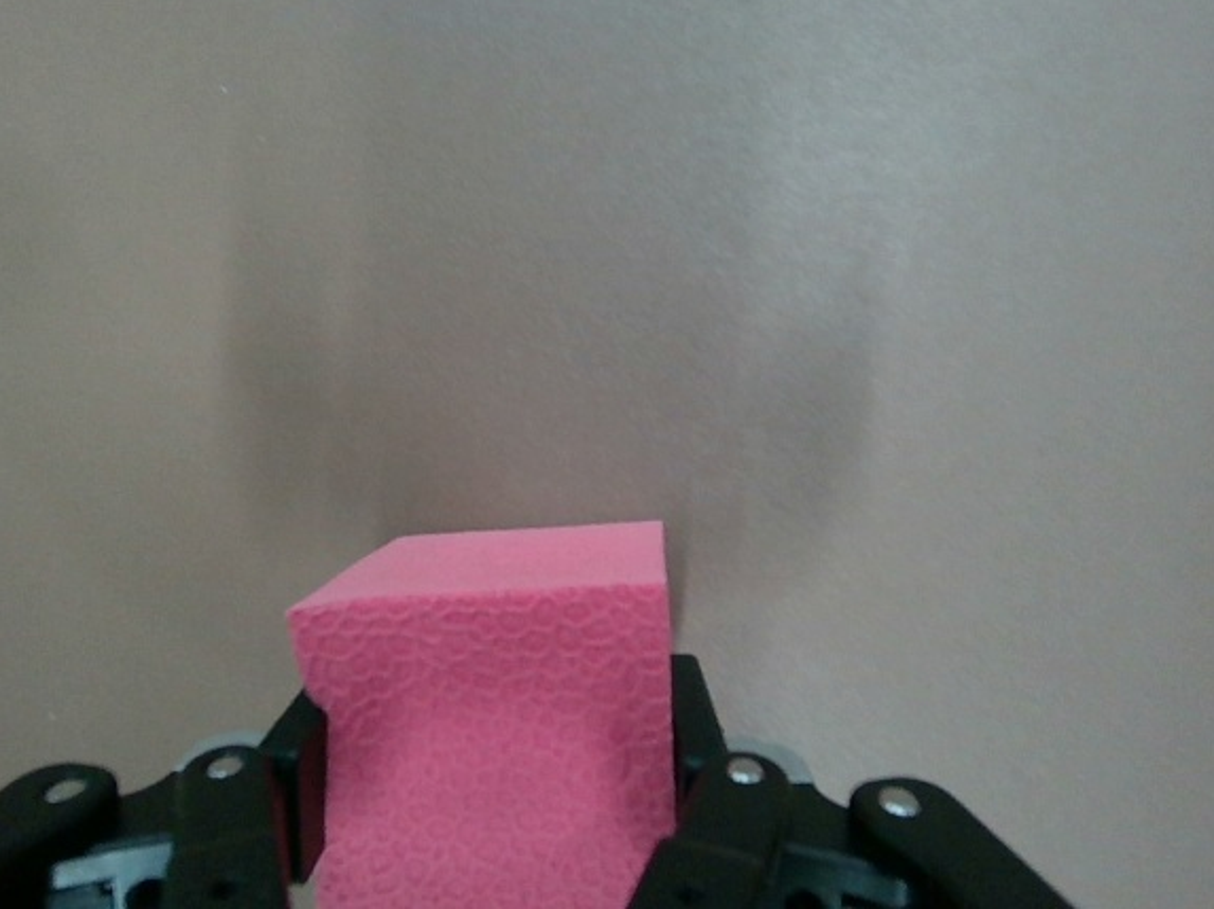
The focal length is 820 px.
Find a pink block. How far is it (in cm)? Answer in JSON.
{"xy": [484, 666], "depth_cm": 13.0}
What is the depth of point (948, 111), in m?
0.174
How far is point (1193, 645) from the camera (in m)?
0.168
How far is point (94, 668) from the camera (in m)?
0.201
